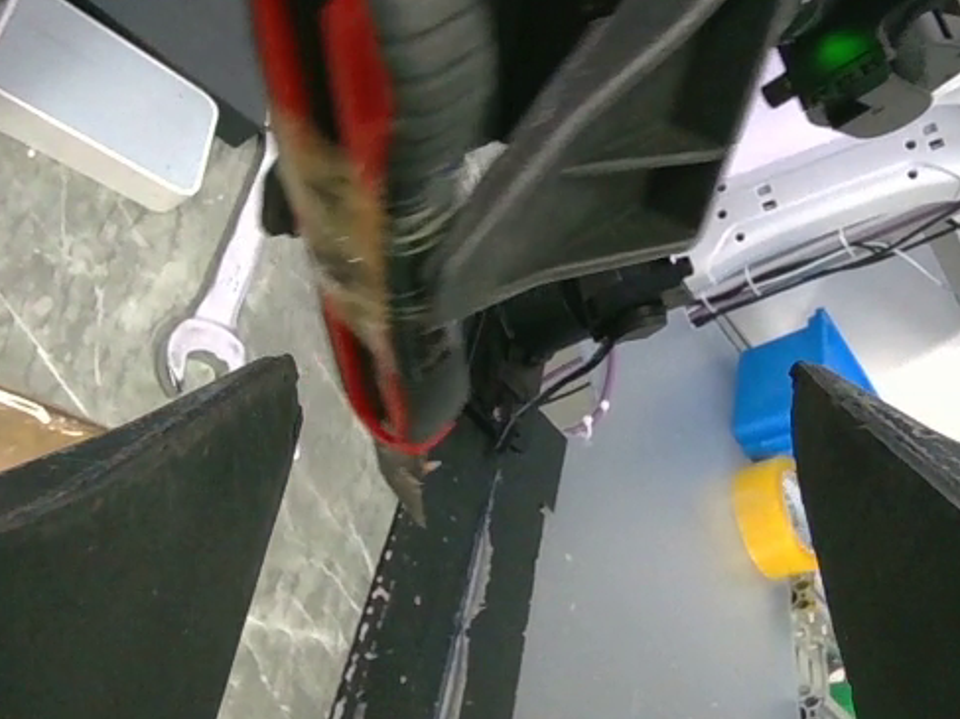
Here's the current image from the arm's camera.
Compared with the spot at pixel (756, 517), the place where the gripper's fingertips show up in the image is higher.
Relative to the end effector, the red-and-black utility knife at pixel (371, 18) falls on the left.
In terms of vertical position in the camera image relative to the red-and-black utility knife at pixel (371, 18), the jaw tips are further down.
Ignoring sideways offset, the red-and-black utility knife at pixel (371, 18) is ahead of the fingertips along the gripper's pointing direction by 0.010 m.
